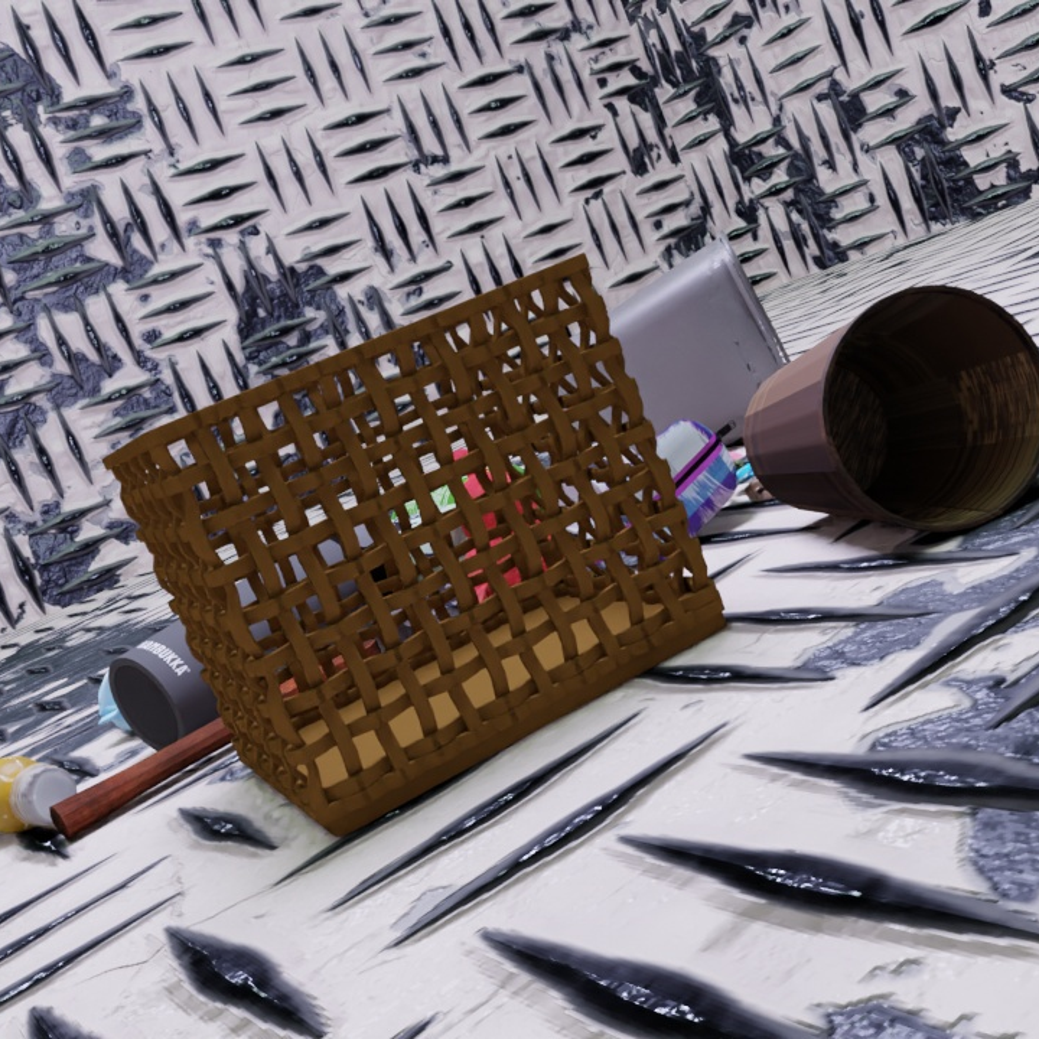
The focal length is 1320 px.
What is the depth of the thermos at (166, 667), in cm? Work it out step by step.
Opposite edges: (101, 701), (343, 556)
Real size parallel to the image plane ≈ 22.2 cm
Size in the image = √((343 − 101)² + (701 − 556)²) = 282 px
Distance from the camera = focal length × real size ÷ size in the image = 1320 × 22.2 ÷ 282 = 103.9 cm
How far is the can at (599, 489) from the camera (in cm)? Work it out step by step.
Opposite edges: (562, 492), (640, 492)
Real size parallel to the image plane ≈ 6.9 cm
Size in the image = 640 − 562 = 78 px
Distance from the camera = focal length × real size ÷ size in the image = 1320 × 6.9 ÷ 78 = 116.8 cm
